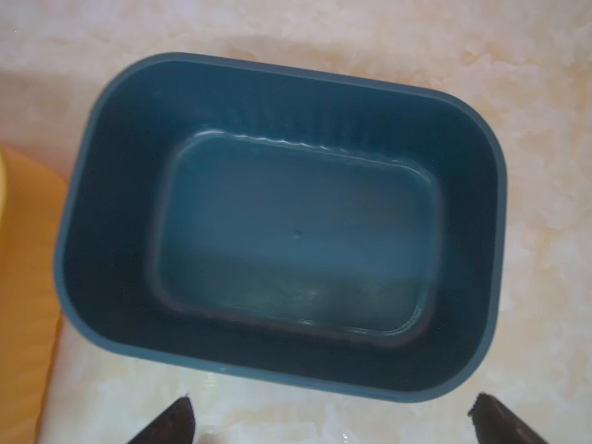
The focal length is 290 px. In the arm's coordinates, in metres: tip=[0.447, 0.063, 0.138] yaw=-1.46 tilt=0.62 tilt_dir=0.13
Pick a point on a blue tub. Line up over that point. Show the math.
Blue tub: at (296, 233)
Where the gripper would land: (332, 359)
Error right in the image ≈ -0.027 m
Error up in the image ≈ 0.081 m
Image right, in the arm's axes = (cos(yaw), sin(yaw)) = (cos(-1.46), sin(-1.46)) = (0.111, -0.994)
Image up, in the arm's axes = (-sin(yaw), cos(yaw)) = (0.994, 0.111)
Move = error right * image right + error up * image up = -0.027 * (0.111, -0.994) + 0.081 * (0.994, 0.111) = (0.078, 0.036) m
New position = tip + move = (0.447, 0.063) + (0.078, 0.036) = (0.525, 0.099) m
Distance to move = sqrt(0.078^2 + 0.036^2) = 0.086 m
Lined up before the move (within 0.02 m)? 0.086 >= 0.02, so no
